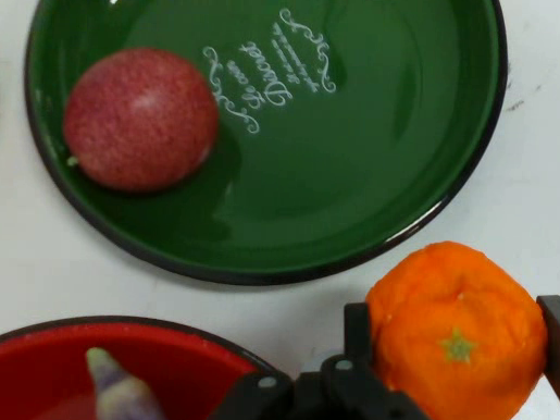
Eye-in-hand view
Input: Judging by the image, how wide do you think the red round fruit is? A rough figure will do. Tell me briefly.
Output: The red round fruit has a width of 0.06 meters.
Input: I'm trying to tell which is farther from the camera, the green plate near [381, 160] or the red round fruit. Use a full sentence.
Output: Of the green plate near [381, 160] and the red round fruit, the one with the larger depth is the green plate.
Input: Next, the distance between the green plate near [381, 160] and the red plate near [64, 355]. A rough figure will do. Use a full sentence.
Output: Between the green plate near [381, 160] and the red plate near [64, 355], the distance is 0.16 meters.
